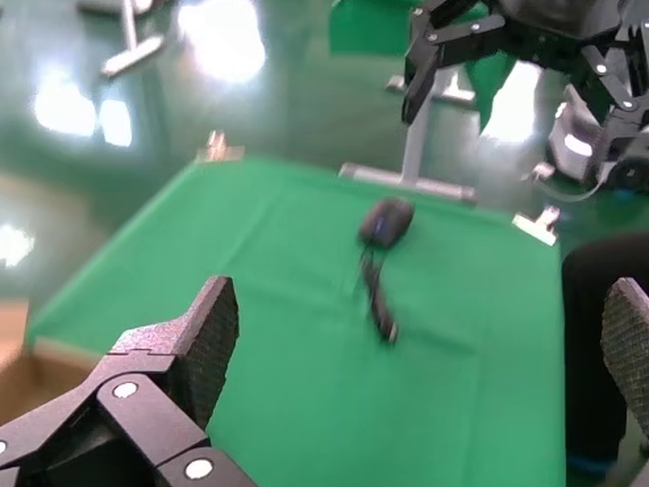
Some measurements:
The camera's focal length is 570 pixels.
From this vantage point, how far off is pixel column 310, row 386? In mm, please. roughly 610 millimetres
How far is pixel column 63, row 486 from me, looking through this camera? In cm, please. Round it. roughly 10 centimetres
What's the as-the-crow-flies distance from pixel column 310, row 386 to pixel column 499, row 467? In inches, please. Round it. roughly 8 inches
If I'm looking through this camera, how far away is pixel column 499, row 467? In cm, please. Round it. roughly 54 centimetres
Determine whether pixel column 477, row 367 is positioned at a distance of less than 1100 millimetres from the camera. yes
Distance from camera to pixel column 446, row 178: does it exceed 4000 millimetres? no
